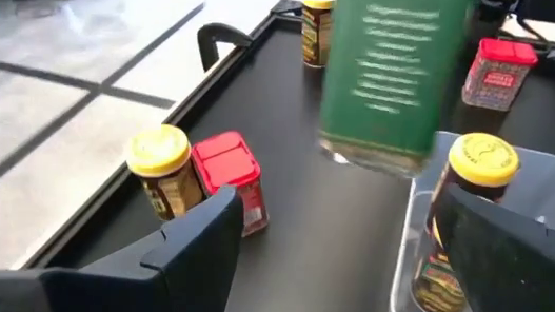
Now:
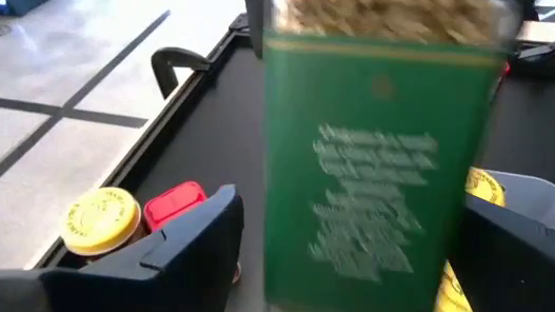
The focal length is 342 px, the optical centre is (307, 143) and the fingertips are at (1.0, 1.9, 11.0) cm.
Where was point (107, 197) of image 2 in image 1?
[164, 132]
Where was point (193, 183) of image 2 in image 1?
[235, 132]
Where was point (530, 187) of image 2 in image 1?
[546, 163]
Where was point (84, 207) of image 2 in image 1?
[145, 137]
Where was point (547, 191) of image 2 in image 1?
out of view
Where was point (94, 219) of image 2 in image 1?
[153, 147]
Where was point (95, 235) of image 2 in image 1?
[154, 160]
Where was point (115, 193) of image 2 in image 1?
[171, 130]
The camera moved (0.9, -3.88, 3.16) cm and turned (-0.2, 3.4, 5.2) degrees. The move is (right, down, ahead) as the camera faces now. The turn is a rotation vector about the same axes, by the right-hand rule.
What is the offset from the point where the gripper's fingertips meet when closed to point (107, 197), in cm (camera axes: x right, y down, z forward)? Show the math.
Same point in image 1: (164, 132)
Lens distortion: small
With the camera's turn undone = (164, 132) rotated by (0.2, -3.4, -5.2) degrees = (139, 145)
Parallax in y = 145 - 197 = -52 px
Pixels from centre = 145 - 143 = 2 px
Depth = (focal length * move down - pixels from centre * move ahead) / parallax = (342 * (-3.88) - 2 * 3.16) / (-52) = (-1326.96 - 6.32) / (-52) = -1333.28 / (-52) = 25.6 cm
Right of the camera = (x - centre x) * depth / focal length = (107 - 307) * 25.6 / 342 = -15.0 cm
Down from the camera = (y - centre y) * depth / focal length = (197 - 143) * 25.6 / 342 = 4.0 cm
Offset = (right, down, depth) - fingertips = (-15.0, 4.0, 25.6) - (1.0, 1.9, 11.0) = (-16.0, 2.1, 14.6) cm
Between the fingers? no
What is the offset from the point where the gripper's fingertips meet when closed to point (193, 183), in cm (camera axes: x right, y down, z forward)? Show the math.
Same point in image 1: (235, 132)
Lens distortion: small
With the camera's turn undone = (235, 132) rotated by (0.2, -3.4, -5.2) degrees = (213, 138)
Parallax in y = 138 - 183 = -45 px
Pixels from centre = 138 - 143 = -5 px
Depth = (focal length * move down - pixels from centre * move ahead) / parallax = (342 * (-3.88) - (-5) * 3.16) / (-45) = (-1326.96 - (-15.8)) / (-45) = -1311.16 / (-45) = 29.1 cm
Right of the camera = (x - centre x) * depth / focal length = (193 - 307) * 29.1 / 342 = -9.7 cm
Down from the camera = (y - centre y) * depth / focal length = (183 - 143) * 29.1 / 342 = 3.4 cm
Offset = (right, down, depth) - fingertips = (-9.7, 3.4, 29.1) - (1.0, 1.9, 11.0) = (-10.7, 1.5, 18.1) cm
Between the fingers? no
